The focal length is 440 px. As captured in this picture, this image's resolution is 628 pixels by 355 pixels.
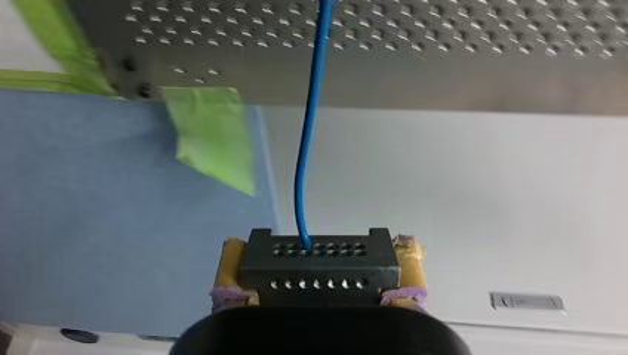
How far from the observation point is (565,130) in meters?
0.406

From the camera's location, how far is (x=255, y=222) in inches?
19.76

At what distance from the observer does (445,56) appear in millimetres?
341

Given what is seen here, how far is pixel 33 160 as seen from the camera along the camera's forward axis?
0.464 meters

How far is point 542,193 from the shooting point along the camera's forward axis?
502mm

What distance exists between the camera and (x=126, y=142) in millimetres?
437

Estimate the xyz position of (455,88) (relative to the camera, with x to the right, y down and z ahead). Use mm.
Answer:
(113, -83, 361)

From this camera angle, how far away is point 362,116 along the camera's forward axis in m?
0.411

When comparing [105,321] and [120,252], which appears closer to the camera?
[120,252]

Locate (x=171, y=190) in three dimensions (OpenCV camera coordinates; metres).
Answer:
(-0.158, 0.000, 0.487)

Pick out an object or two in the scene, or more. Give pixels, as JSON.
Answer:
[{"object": "black connector", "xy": [319, 268]}, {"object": "blue cable", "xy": [305, 148]}]

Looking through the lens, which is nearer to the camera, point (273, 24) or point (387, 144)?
point (273, 24)

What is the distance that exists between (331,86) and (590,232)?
0.409m

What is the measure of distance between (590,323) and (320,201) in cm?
55.3

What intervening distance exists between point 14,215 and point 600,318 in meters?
0.890

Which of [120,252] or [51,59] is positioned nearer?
[51,59]

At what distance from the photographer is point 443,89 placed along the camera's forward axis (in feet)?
1.191
